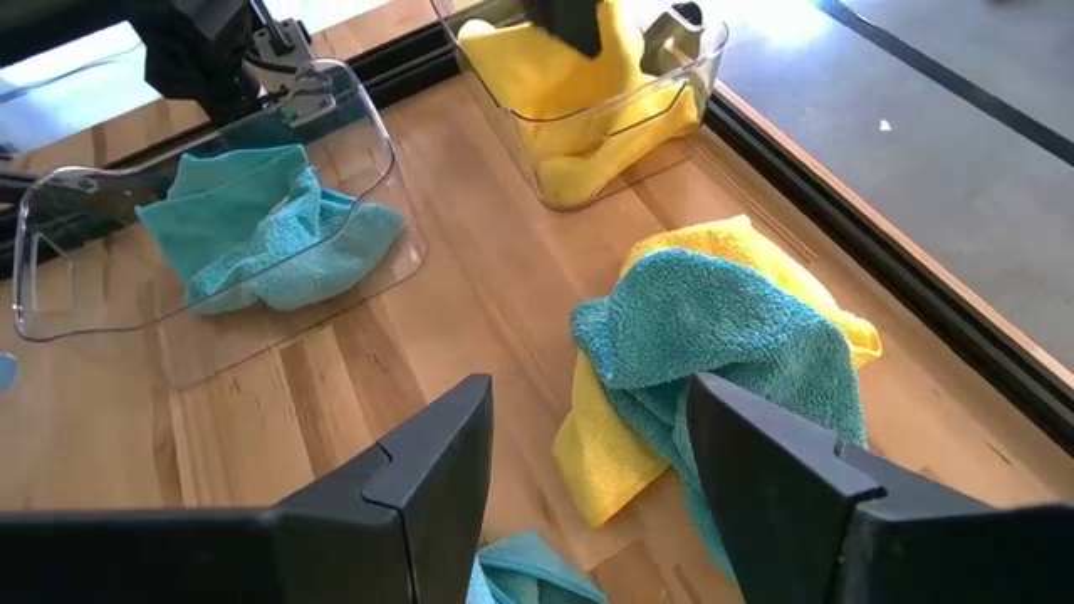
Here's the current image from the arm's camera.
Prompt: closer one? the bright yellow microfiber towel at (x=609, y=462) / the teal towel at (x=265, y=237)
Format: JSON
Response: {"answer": "bright yellow microfiber towel"}

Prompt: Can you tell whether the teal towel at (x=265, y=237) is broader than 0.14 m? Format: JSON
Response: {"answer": true}

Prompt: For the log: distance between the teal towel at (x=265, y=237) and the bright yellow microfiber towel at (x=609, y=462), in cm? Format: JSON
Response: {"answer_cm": 30.2}

